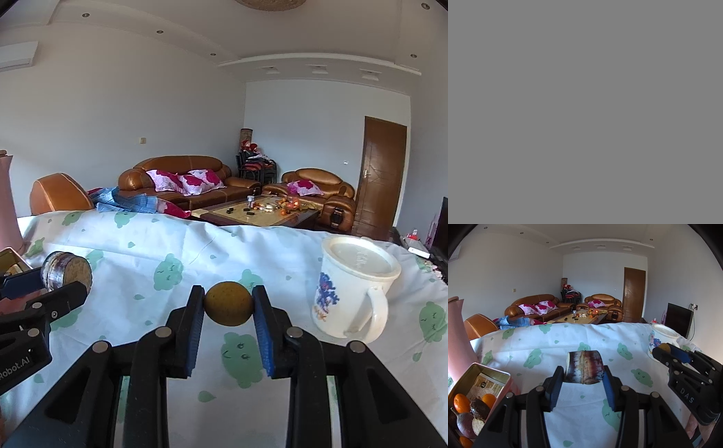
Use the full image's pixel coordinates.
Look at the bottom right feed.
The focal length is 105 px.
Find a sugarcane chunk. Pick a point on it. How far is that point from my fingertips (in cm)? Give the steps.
Where the fingertips would meet: pixel (582, 369), depth ≈ 13.1 cm
Sugarcane chunk: pixel (584, 367), depth ≈ 10.1 cm
Ahead = object depth - fingertip depth = 10.1 - 13.1 = -3.0 cm
Right of the fingertips ≈ 0.3 cm
Down from the fingertips ≈ -1.0 cm
Total distance = sqrt(ahead^2 + right^2 + down^2) = sqrt((-3.0)^2 + 0.3^2 + (-1.0)^2) = 3.2 cm
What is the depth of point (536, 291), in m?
2.799
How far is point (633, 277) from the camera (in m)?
3.140
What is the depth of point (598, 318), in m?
1.844
